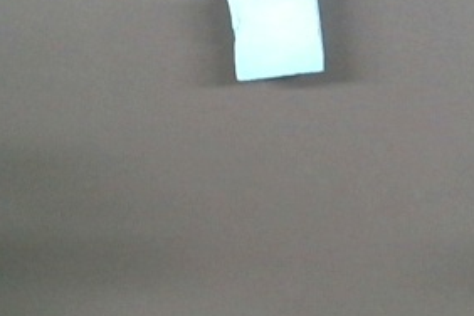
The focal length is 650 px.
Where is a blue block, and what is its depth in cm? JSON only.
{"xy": [273, 9], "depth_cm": 42.0}
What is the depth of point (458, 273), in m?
0.539
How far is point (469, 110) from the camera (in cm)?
49.8
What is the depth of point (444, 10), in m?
0.477
